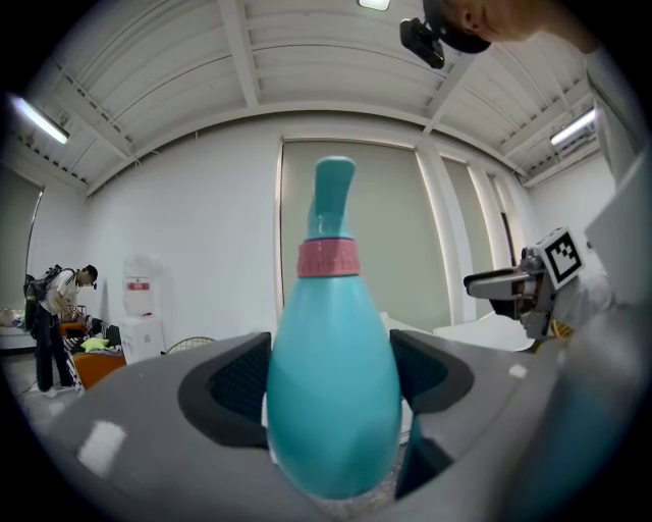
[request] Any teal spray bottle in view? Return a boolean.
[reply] true
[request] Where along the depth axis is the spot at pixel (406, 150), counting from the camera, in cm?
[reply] 149
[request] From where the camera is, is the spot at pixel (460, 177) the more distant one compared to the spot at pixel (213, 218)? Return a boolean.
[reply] true
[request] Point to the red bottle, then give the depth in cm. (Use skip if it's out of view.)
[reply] skip
